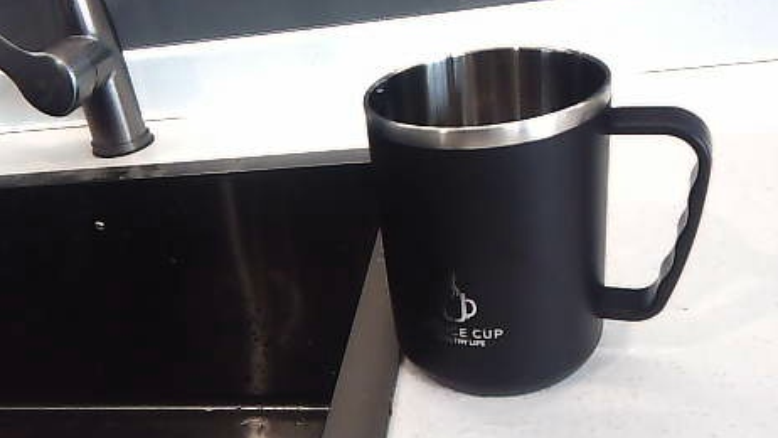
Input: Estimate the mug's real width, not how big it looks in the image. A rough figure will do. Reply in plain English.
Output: The real-world width of the mug is close to 11 centimetres.
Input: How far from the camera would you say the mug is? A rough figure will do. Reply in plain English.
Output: By my estimate, the mug is 24 centimetres from the camera.
